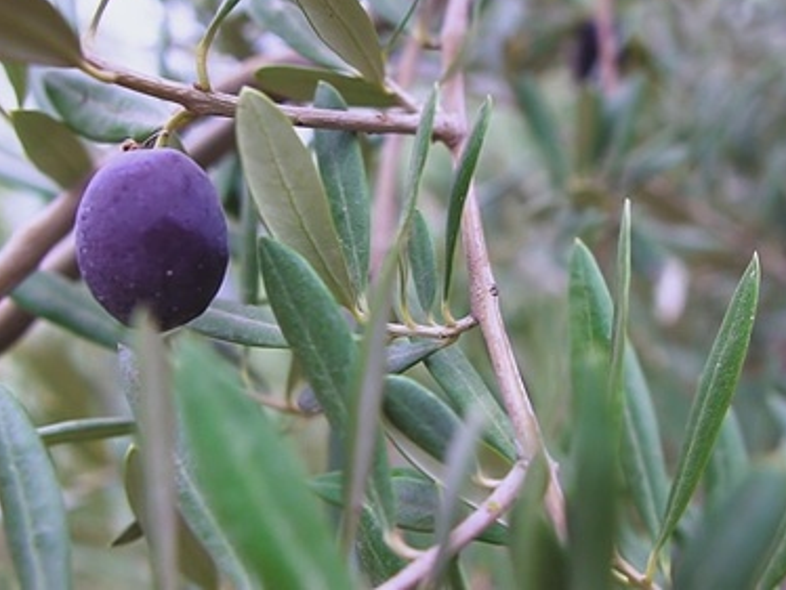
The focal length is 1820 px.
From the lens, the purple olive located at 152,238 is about 0.211 m away.
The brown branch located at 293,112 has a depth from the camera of 0.217 m.
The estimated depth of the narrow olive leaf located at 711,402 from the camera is 0.213 m.
